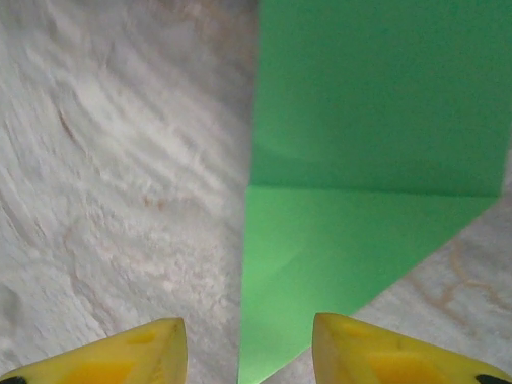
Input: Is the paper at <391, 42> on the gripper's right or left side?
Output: right
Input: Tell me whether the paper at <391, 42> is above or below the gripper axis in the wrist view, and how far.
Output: up: 5.7 cm
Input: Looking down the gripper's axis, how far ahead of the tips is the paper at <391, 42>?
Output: roughly 9.4 cm
